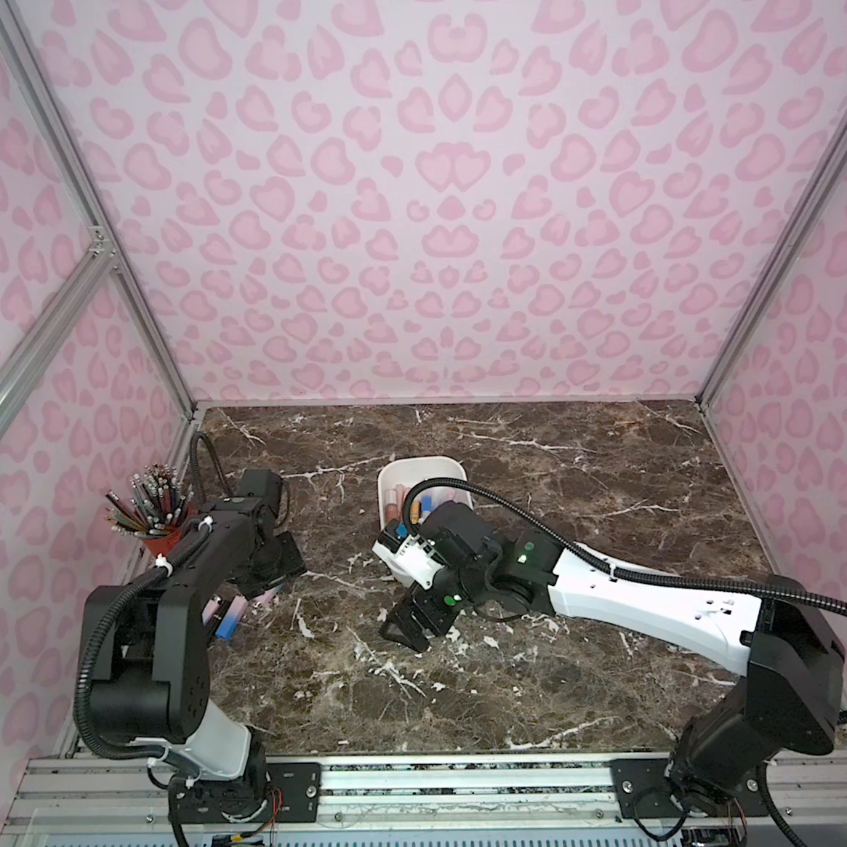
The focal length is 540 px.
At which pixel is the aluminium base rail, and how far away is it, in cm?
(371, 804), 74.8 cm
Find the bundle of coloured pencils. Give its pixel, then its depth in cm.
(155, 492), 86.9 cm
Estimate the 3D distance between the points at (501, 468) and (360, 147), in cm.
63.9
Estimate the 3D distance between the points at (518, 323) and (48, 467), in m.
0.877
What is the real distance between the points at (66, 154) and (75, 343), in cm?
28.6
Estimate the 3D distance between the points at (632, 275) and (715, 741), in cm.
80.3
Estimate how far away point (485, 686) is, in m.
0.844
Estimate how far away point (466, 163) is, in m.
0.892
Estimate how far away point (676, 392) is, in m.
1.272
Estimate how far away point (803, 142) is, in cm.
86.0
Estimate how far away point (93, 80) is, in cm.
79.1
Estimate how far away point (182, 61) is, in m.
0.779
